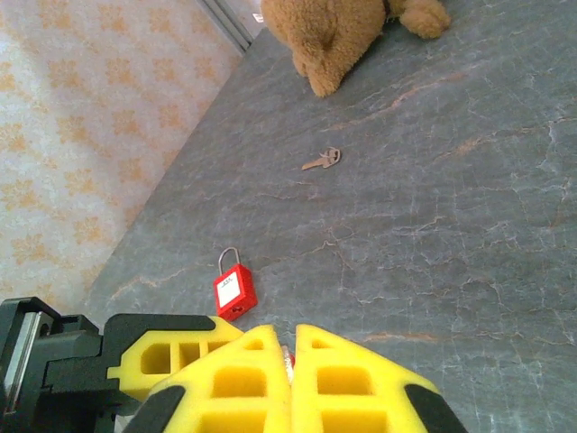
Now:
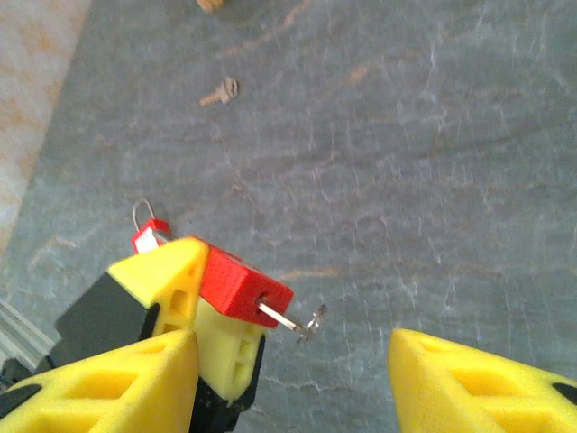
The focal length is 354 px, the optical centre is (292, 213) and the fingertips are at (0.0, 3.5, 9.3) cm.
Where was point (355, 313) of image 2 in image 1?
[458, 390]
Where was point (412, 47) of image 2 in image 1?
[527, 124]
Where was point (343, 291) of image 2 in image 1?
[443, 362]
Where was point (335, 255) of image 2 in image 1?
[435, 320]
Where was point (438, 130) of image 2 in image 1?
[562, 199]
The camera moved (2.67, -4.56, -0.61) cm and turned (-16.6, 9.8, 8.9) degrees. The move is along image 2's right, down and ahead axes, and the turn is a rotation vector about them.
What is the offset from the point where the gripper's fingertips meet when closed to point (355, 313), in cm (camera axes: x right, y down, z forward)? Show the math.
Same point in image 1: (458, 390)
Lens distortion: small
Without the rotation = (458, 390) rotated by (16.6, -9.8, -8.9) degrees = (393, 250)
Disparity in y = 250 - 313 = -63 px
Pixels from centre = 250 - 213 = 37 px
Depth = (focal length * move down - pixels from centre * move ahead) / disparity = (354 * (-4.56) - 37 * (-0.61)) / (-63) = (-1614.24 - (-22.57)) / (-63) = -1591.67 / (-63) = 25.3 cm
Right of the camera = (x - centre x) * depth / focal length = (355 - 292) * 25.3 / 354 = 4.5 cm
Down from the camera = (y - centre y) * depth / focal length = (313 - 213) * 25.3 / 354 = 7.1 cm
Offset = (right, down, depth) - fingertips = (4.5, 7.1, 25.3) - (0.0, 3.5, 9.3) = (4.5, 3.6, 16.0) cm
Would the fingertips close on that exact spot? no
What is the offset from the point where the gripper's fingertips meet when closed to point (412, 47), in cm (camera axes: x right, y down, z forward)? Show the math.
Same point in image 1: (527, 124)
Lens distortion: small
Without the rotation = (527, 124) rotated by (16.6, -9.8, -8.9) degrees = (448, -16)
Disparity in y = -16 - 47 = -63 px
Pixels from centre = -16 - 213 = -229 px
Depth = (focal length * move down - pixels from centre * move ahead) / disparity = (354 * (-4.56) - (-229) * (-0.61)) / (-63) = (-1614.24 - 139.69) / (-63) = -1753.93 / (-63) = 27.8 cm
Right of the camera ~ 9.6 cm
Down from the camera ~ -13.2 cm
Offset = (right, down, depth) - fingertips = (9.6, -13.2, 27.8) - (0.0, 3.5, 9.3) = (9.6, -16.7, 18.5) cm
Would the fingertips close on that exact spot? no
